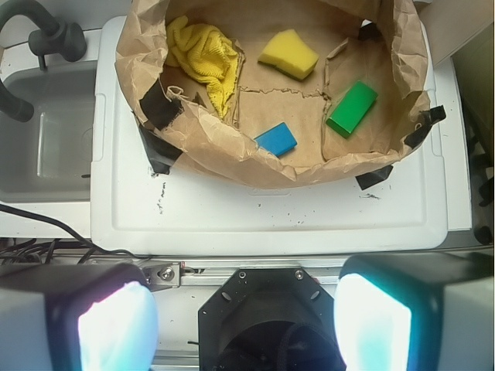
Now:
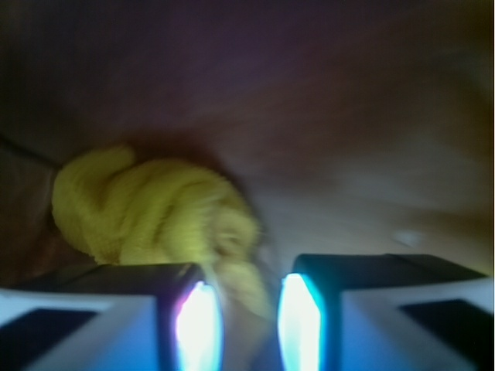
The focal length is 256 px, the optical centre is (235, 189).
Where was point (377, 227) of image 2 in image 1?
[271, 30]
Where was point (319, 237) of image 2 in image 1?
[253, 38]
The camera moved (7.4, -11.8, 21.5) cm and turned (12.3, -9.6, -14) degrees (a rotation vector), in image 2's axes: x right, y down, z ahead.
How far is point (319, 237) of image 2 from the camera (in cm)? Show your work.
Same point in image 1: (253, 38)
Lens distortion: small
With the camera's turn undone = (253, 38) rotated by (-12.3, 9.6, 14) degrees = (321, 113)
Parallax in y = 113 - 237 = -124 px
Pixels from centre = 113 - 189 = -76 px
Depth = (focal length × move down - pixels from centre × move ahead) / parallax = (256 × (-11.8) - (-76) × 21.5) / (-124) = (-3020.8 - (-1634)) / (-124) = -1386.8 / (-124) = 11.2 cm
